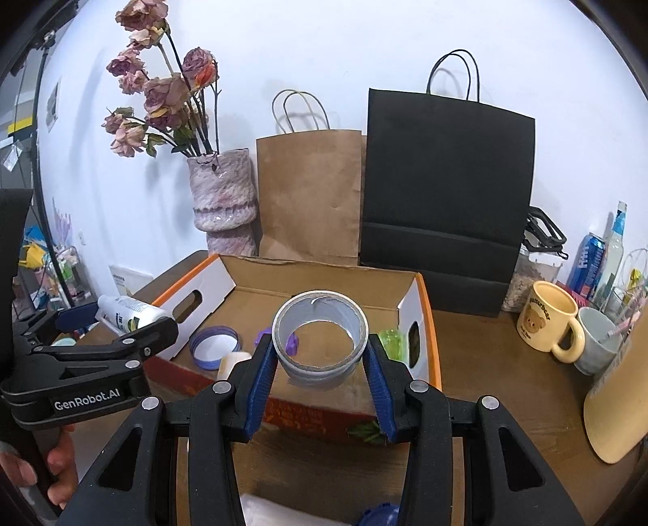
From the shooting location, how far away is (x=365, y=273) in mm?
349

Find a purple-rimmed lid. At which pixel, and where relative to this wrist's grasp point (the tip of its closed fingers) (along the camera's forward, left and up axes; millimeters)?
(215, 344), offset (172, 141, -56)

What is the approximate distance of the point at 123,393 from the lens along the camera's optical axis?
2.91 inches

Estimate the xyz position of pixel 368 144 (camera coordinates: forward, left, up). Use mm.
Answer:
(301, -66, 177)

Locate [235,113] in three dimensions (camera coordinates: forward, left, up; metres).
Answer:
(0.423, 0.178, 0.338)

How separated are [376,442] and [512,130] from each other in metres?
0.402

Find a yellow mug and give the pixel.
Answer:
[547, 320]

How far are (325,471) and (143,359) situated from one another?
17.2 centimetres

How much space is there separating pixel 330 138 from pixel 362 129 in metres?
0.073

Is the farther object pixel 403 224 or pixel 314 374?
pixel 403 224

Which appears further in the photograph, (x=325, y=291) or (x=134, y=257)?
(x=134, y=257)

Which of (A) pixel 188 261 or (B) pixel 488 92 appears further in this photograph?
(A) pixel 188 261

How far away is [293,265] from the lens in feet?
1.228

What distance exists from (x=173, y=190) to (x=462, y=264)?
0.693 meters

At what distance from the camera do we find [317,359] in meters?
0.288

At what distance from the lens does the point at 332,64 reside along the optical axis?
32.8 cm

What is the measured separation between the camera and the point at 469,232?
0.305 meters

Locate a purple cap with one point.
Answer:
[290, 344]

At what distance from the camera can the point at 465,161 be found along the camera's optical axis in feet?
0.874

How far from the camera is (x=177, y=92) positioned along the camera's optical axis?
253 millimetres
